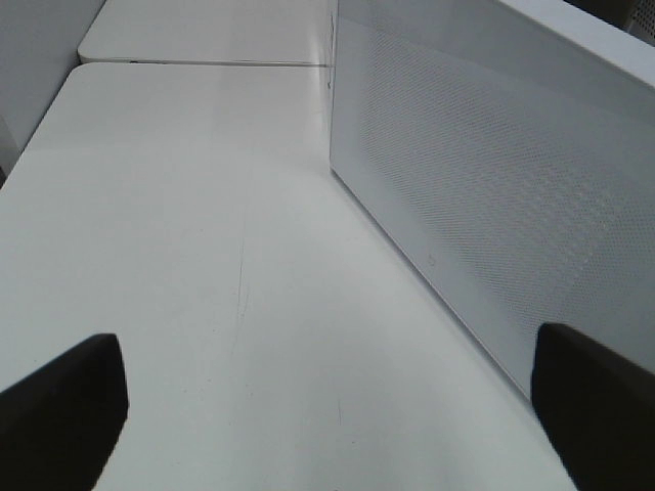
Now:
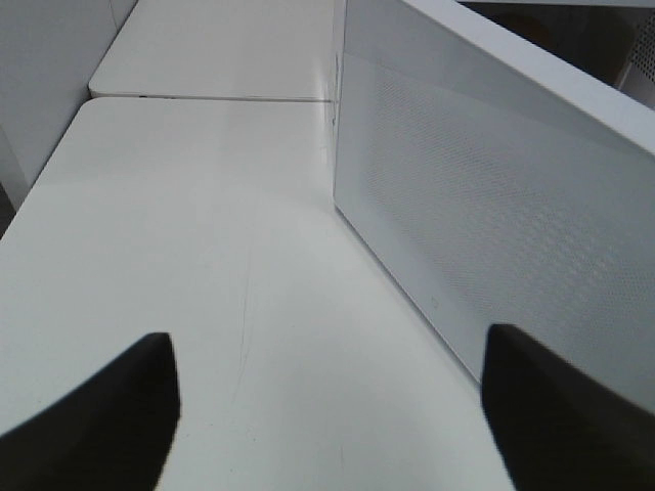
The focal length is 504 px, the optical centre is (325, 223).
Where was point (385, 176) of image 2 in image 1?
[382, 136]
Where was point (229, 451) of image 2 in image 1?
[227, 410]
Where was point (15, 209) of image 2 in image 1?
[6, 174]
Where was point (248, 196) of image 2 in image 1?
[242, 162]
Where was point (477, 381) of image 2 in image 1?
[474, 340]
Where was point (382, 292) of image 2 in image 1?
[379, 254]
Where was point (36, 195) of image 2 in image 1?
[27, 162]
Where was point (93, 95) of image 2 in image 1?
[83, 61]
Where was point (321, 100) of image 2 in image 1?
[317, 65]
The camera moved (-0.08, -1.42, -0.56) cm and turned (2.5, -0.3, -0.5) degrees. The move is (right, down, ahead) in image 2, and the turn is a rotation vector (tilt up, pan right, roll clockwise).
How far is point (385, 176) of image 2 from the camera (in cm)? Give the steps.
In image 1: (382, 136)
Lens distortion: small
With the camera's turn undone = (382, 136) rotated by (-2.5, 0.3, 0.5) degrees = (385, 159)
Disparity in y = 159 − 176 = -17 px
Pixels from centre = 159 − 223 = -64 px
Depth = (focal length × move down − pixels from centre × move ahead) / disparity = (504 × (-1.42) − (-64) × (-0.56)) / (-17) = (-715.68 − 35.84) / (-17) = -751.52 / (-17) = 44.2 cm
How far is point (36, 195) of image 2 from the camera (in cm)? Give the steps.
In image 1: (27, 162)
Lens distortion: small
With the camera's turn undone = (27, 162) rotated by (-2.5, 0.3, 0.5) degrees = (32, 182)
Disparity in y = 182 − 195 = -13 px
Pixels from centre = 182 − 223 = -41 px
Depth = (focal length × move down − pixels from centre × move ahead) / disparity = (504 × (-1.42) − (-41) × (-0.56)) / (-13) = (-715.68 − 22.96) / (-13) = -738.64 / (-13) = 56.8 cm
